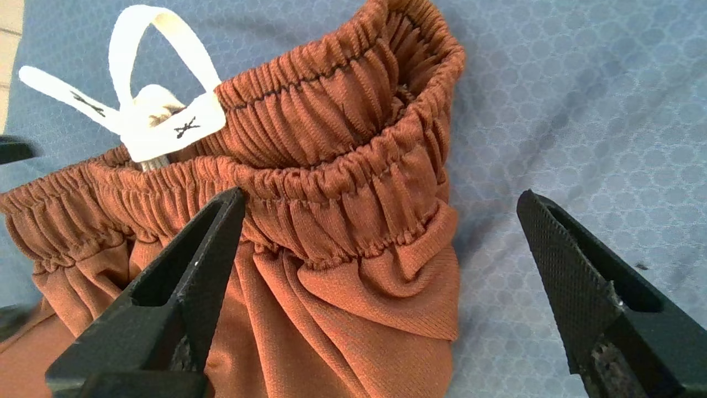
I want to know how far the spot at pixel (x=492, y=179) is from the camera. Reply in plain English. Around 148 mm.
Range to the spot at pixel (x=347, y=279)? Reply in plain English. Approximately 121 mm.
Tell me how much more distant the spot at pixel (x=554, y=342) is than the spot at pixel (x=247, y=137). Reply in plain English. The spot at pixel (x=554, y=342) is 25 mm farther back.
How far does the spot at pixel (x=528, y=152) lie from the point of view of this shot? Reply in plain English. Roughly 142 mm from the viewpoint.
